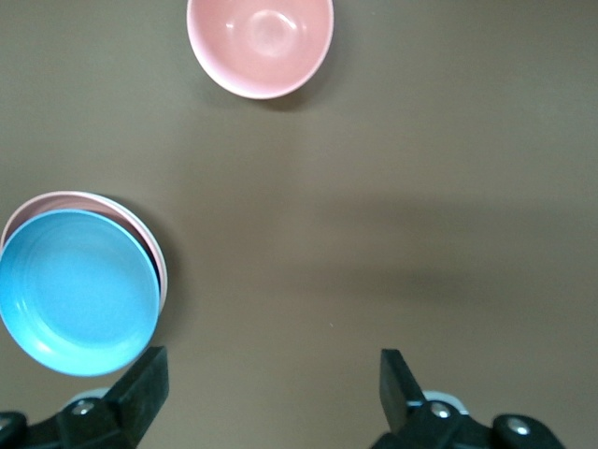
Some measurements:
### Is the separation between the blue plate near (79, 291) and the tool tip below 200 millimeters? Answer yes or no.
No.

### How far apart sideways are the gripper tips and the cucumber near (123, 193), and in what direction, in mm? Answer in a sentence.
I can't spot any cucumber.

